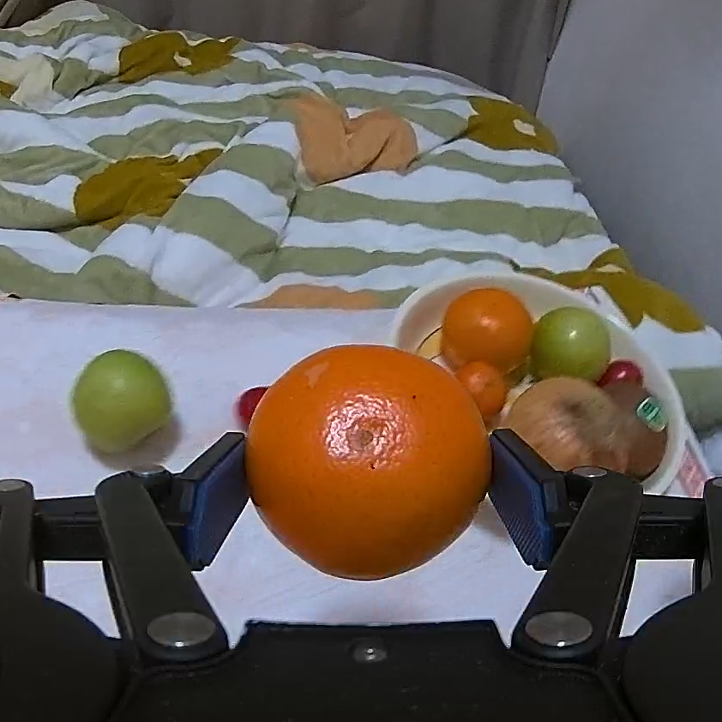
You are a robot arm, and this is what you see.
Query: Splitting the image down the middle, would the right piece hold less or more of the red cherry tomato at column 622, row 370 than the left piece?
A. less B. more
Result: B.
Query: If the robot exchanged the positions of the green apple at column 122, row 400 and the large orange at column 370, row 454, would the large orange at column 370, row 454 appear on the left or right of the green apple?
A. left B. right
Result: A.
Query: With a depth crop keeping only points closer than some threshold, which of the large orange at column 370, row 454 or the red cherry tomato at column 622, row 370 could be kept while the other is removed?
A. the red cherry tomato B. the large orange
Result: B.
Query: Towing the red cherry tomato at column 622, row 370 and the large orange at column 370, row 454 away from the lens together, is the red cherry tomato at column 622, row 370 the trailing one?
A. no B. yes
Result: A.
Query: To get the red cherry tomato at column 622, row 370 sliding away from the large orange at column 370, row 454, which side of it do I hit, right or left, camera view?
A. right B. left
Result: B.
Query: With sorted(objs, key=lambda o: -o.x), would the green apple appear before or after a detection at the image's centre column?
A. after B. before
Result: A.
